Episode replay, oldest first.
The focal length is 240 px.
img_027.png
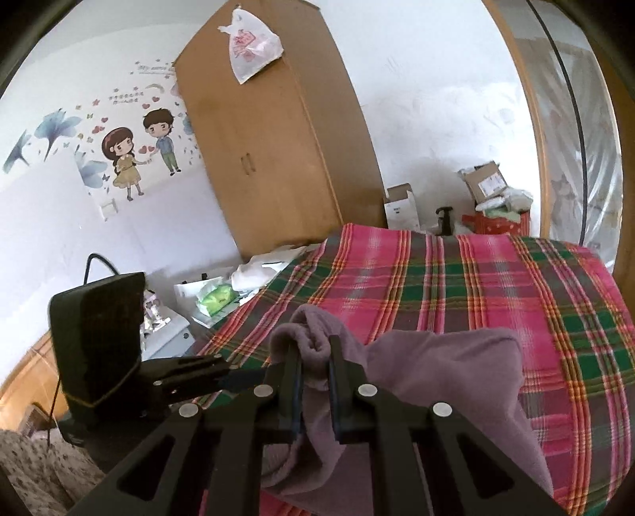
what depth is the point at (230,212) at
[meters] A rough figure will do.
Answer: 1.37 m
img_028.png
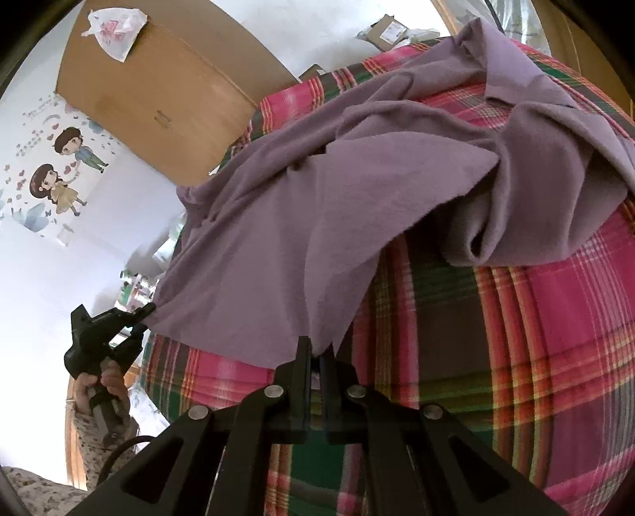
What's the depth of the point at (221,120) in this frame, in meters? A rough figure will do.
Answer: 0.86 m
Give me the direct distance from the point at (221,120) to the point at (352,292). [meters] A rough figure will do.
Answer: 1.11 m
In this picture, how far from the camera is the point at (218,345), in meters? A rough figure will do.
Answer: 0.21 m
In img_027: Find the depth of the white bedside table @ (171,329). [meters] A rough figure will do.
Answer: 0.81 m
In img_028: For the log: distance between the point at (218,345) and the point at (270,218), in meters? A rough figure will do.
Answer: 0.13 m
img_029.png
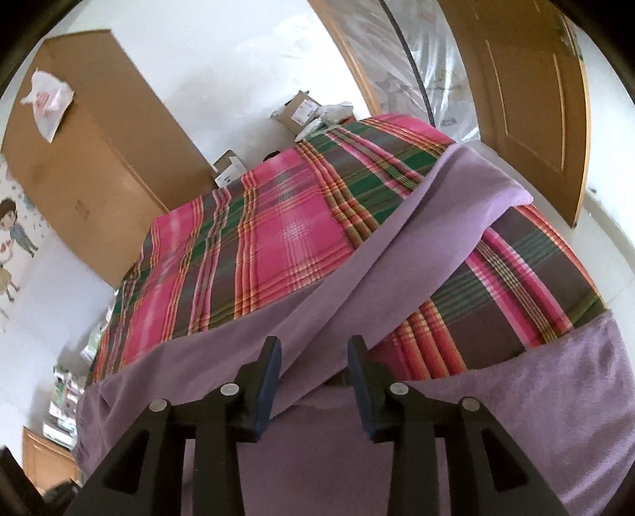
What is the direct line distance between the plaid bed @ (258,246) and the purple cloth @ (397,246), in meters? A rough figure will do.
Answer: 0.17 m
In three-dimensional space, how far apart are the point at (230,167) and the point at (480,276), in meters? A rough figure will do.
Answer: 1.31 m
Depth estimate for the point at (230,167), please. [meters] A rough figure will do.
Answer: 1.15 m
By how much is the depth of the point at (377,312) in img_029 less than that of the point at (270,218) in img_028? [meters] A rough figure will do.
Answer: 0.09 m
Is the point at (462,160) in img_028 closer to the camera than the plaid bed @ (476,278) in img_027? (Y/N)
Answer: Y
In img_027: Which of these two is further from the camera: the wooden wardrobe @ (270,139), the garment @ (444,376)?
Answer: the wooden wardrobe
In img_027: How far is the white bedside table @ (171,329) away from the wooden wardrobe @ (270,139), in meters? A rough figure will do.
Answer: 0.89 m
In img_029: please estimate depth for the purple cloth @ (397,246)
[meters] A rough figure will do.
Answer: 0.17 m
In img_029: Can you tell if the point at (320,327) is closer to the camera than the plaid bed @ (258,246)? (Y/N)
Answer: Y
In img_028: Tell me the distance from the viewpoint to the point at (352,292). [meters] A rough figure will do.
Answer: 0.12 m
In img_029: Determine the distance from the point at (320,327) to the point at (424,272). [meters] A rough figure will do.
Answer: 0.08 m
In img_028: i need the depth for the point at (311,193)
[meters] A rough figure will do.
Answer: 0.22 m
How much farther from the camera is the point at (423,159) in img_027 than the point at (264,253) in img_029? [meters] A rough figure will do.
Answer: 0.86 m
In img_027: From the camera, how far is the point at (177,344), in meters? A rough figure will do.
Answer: 0.80 m
